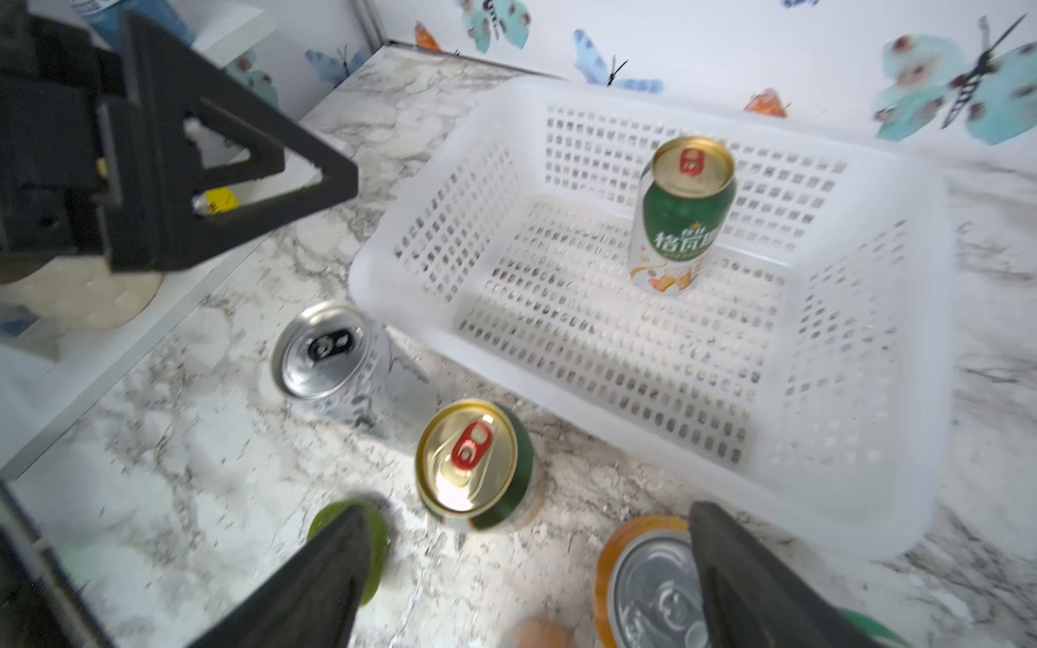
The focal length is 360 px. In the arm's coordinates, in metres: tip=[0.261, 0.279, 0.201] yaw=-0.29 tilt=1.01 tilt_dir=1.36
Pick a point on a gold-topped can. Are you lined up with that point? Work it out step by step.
Gold-topped can: pixel (480, 473)
Going straight down, the gripper lands at: (556, 547)
Error right in the image ~ -0.031 m
Error up in the image ~ 0.026 m
Image right, in the arm's axes = (cos(yaw), sin(yaw)) = (cos(-0.29), sin(-0.29)) = (0.958, -0.286)
Image up, in the arm's axes = (-sin(yaw), cos(yaw)) = (0.286, 0.958)
Move = error right * image right + error up * image up = -0.031 * (0.958, -0.286) + 0.026 * (0.286, 0.958) = (-0.022, 0.034) m
Goal = tip + move = (0.261, 0.279) + (-0.022, 0.034) = (0.239, 0.313) m
Length of the move = sqrt((-0.022)**2 + 0.034**2) = 0.040 m
Lined up (within 0.02 m)? 0.040 >= 0.02, so no
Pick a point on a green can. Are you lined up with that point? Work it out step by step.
Green can: pixel (686, 187)
Going straight down, the gripper lands at: (556, 547)
Error right in the image ~ 0.100 m
Error up in the image ~ 0.190 m
Image right, in the arm's axes = (cos(yaw), sin(yaw)) = (cos(-0.29), sin(-0.29)) = (0.958, -0.286)
Image up, in the arm's axes = (-sin(yaw), cos(yaw)) = (0.286, 0.958)
Move = error right * image right + error up * image up = 0.100 * (0.958, -0.286) + 0.190 * (0.286, 0.958) = (0.150, 0.153) m
Goal = tip + move = (0.261, 0.279) + (0.150, 0.153) = (0.411, 0.432) m
Length of the move = sqrt(0.150**2 + 0.153**2) = 0.214 m
Lined up (within 0.02 m)? 0.214 >= 0.02, so no
